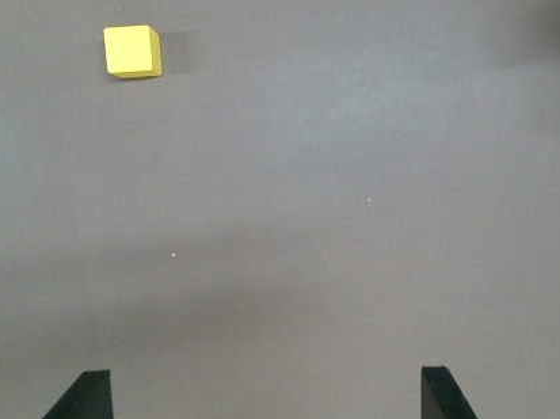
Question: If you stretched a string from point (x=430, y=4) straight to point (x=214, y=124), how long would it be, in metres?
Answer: ~0.292 metres

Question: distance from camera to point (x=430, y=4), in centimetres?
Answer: ~60.2 centimetres

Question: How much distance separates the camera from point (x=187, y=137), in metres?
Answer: ~0.626 metres

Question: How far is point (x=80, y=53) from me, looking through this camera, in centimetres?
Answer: ~61.7 centimetres

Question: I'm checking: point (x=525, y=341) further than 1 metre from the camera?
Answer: no

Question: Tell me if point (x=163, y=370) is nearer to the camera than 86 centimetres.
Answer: yes

